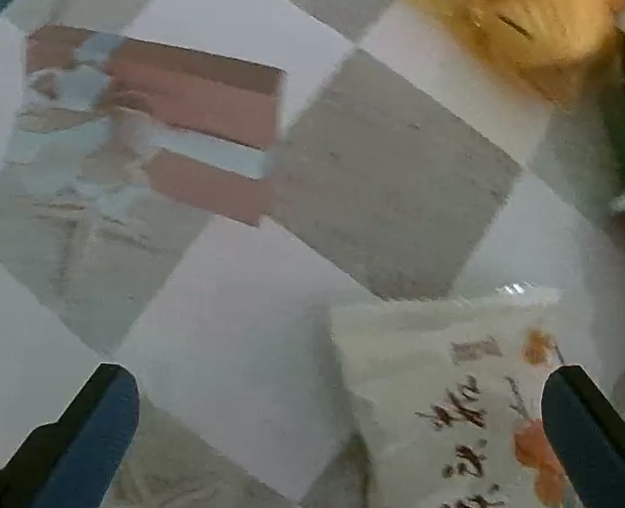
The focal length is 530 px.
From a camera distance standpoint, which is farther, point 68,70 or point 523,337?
point 68,70

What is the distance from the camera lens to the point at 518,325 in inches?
5.13

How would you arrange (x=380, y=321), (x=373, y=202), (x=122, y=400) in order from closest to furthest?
(x=122, y=400) < (x=380, y=321) < (x=373, y=202)

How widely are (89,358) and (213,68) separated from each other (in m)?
0.094

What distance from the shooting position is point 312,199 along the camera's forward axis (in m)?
0.149

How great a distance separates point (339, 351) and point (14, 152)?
116 millimetres

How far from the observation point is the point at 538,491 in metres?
0.120

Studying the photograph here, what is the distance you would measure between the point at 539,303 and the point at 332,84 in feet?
0.292

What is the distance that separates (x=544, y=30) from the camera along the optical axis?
12.9 centimetres

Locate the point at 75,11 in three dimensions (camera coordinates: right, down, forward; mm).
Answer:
(-83, -82, 154)

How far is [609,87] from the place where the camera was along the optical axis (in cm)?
16.1

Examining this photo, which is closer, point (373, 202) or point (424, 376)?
point (424, 376)

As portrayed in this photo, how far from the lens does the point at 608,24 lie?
0.428 feet

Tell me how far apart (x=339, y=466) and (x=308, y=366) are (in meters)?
0.030

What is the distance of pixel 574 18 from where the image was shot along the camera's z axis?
12.7 cm

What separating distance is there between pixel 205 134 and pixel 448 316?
0.086 meters

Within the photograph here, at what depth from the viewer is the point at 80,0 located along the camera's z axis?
0.509 ft

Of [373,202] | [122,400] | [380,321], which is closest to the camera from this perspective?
[122,400]

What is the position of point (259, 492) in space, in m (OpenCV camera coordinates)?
(-0.015, 0.066, 0.135)

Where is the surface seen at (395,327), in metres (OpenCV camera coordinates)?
(0.020, 0.018, 0.128)

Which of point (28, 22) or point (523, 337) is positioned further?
point (28, 22)

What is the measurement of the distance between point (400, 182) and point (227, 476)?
0.319ft

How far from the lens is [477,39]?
0.521ft
